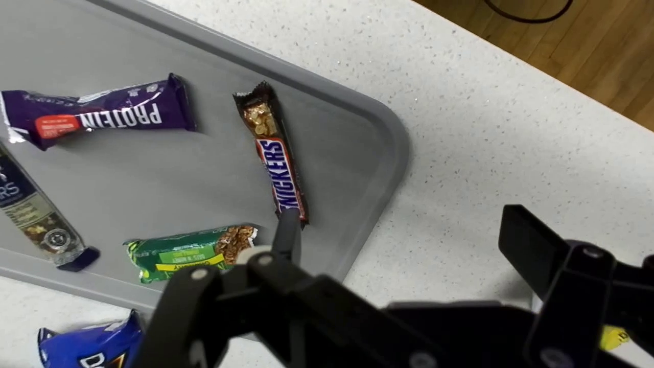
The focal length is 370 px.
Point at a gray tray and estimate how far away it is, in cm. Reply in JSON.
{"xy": [137, 184], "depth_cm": 35.2}
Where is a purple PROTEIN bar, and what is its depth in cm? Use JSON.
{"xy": [144, 106], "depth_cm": 29.6}
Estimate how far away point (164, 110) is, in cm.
30.2
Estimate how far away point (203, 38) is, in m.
0.285
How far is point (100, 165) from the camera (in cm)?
34.1
